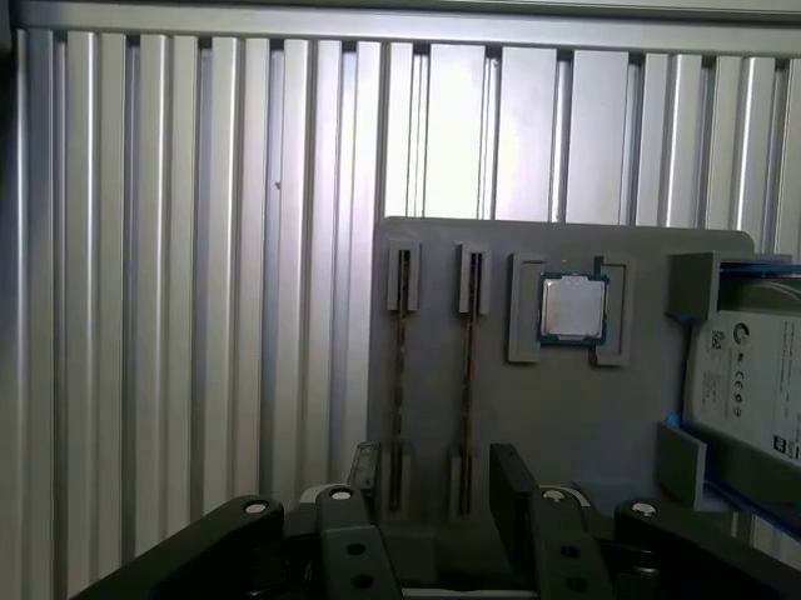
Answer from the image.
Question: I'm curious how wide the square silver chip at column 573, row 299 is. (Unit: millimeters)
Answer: about 33 millimeters

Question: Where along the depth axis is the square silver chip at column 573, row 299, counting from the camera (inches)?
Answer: about 10.1 inches

